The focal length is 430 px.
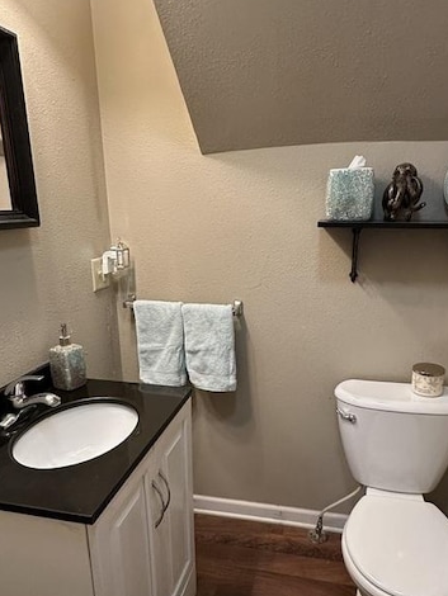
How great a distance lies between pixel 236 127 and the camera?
1.55 metres

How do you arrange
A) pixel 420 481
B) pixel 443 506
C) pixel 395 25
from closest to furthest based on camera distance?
pixel 395 25 < pixel 420 481 < pixel 443 506

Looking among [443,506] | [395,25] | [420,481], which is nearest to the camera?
[395,25]

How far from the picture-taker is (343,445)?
1.55 meters

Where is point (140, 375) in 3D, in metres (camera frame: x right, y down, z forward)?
(-0.36, 0.35, 1.87)

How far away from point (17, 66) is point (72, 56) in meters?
0.35

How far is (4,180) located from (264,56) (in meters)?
0.85

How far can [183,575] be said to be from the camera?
1.39 m

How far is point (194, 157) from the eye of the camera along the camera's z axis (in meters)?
1.67

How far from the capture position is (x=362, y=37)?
125cm

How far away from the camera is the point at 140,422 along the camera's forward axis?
1.16 m

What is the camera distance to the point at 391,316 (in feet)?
5.24

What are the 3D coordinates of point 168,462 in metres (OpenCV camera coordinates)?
(-0.16, 0.49, 1.22)

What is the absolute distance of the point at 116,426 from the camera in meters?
1.30

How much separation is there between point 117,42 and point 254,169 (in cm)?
68

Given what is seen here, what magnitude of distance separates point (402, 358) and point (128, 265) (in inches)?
45.9

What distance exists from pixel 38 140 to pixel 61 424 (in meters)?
0.89

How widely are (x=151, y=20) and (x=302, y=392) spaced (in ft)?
4.90

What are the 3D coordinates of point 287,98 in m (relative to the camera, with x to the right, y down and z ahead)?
(0.21, -0.64, 1.44)

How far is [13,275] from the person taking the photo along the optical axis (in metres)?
1.30

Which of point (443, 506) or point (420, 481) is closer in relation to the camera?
point (420, 481)

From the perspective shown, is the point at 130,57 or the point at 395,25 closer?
the point at 395,25
